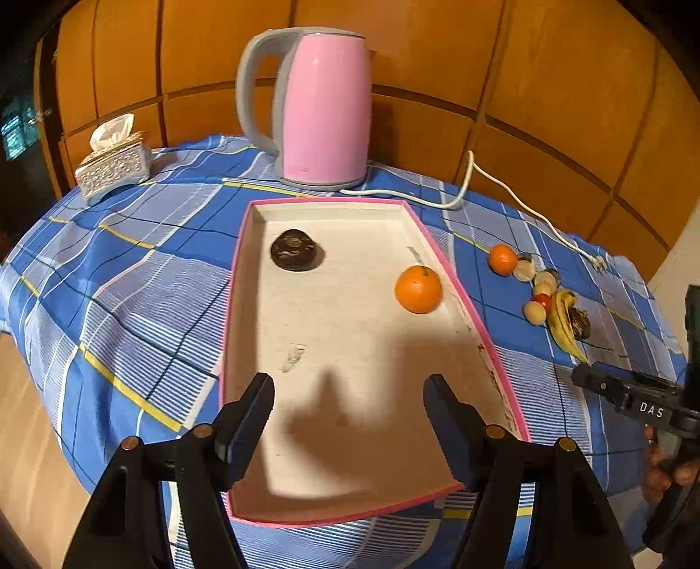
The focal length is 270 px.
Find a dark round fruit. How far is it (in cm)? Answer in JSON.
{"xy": [292, 251], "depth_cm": 23.2}
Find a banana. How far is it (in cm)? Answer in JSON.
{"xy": [558, 318], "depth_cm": 24.0}
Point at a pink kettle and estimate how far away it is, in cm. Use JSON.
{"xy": [322, 105], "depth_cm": 26.5}
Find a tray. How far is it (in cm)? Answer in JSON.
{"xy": [348, 445], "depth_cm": 15.3}
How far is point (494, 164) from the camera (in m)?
0.429
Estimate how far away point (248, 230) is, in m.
0.250
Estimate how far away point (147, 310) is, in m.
0.198
